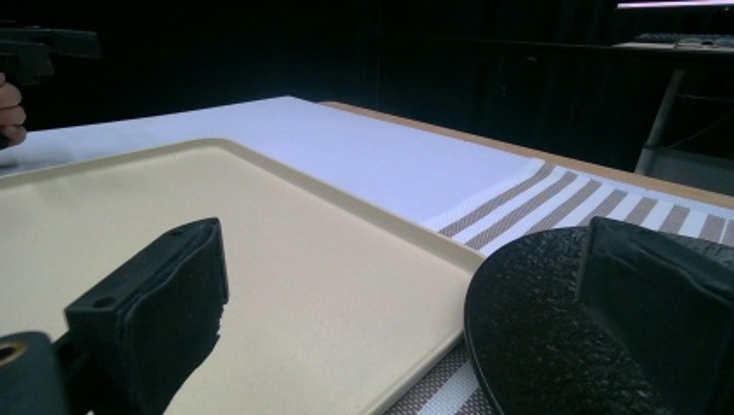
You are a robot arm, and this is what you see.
Seen from the camera, the spot at (x=594, y=102) lies at a depth of 1563 mm.
Relative to the camera, the spot at (x=296, y=215) sits at a depth of 293 mm.
The segment joining the spot at (x=395, y=386) and the spot at (x=296, y=215) has a length of 172 mm.
